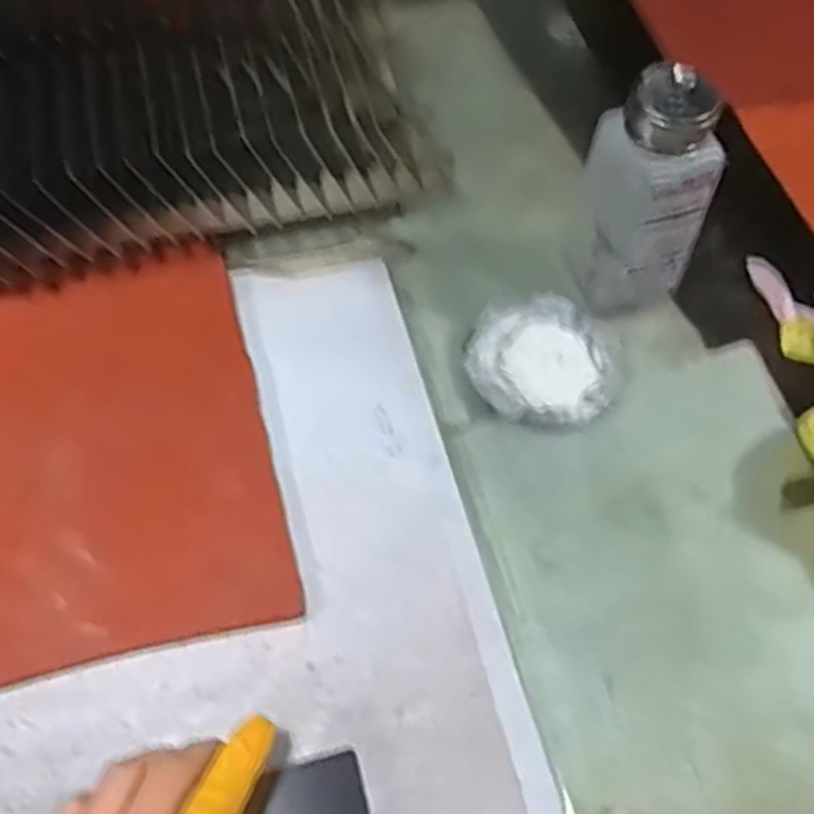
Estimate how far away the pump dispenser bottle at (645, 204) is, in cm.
43.8
